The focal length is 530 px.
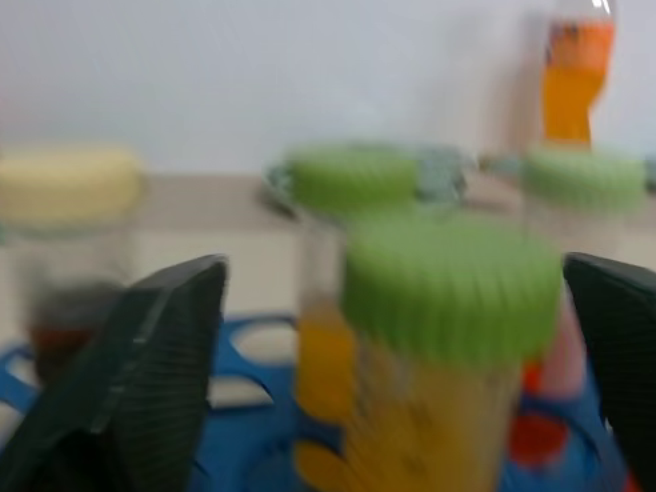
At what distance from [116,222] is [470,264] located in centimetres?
9.0

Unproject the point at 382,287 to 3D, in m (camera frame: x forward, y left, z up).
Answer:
(0.073, -0.007, -0.006)

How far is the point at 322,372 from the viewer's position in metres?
0.144

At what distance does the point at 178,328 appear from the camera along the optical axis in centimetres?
7.7

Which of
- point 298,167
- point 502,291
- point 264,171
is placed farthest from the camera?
point 264,171

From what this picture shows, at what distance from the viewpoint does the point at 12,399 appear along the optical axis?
0.151 metres

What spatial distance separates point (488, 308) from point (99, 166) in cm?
9.3

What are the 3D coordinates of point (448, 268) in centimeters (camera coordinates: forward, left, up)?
(7.2, -1.6, -0.3)

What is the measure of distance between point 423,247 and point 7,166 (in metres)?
0.091

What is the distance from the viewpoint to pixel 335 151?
136 mm

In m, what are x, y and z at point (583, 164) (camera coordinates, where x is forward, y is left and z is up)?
(0.138, -0.068, 0.022)

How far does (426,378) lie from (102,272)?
0.288 feet

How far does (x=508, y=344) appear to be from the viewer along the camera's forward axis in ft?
0.228

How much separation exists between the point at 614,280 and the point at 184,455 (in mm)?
71

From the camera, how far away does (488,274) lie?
0.070m

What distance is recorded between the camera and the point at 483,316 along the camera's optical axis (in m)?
0.068

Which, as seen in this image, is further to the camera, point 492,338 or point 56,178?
point 56,178

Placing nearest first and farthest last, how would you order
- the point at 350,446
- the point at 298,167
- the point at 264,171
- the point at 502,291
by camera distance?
the point at 502,291, the point at 350,446, the point at 298,167, the point at 264,171

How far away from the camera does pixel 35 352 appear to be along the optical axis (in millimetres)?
132

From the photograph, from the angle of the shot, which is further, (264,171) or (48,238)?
(264,171)

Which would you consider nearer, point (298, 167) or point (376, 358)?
point (376, 358)

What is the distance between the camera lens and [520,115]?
571 millimetres

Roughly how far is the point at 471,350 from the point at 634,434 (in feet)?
0.103
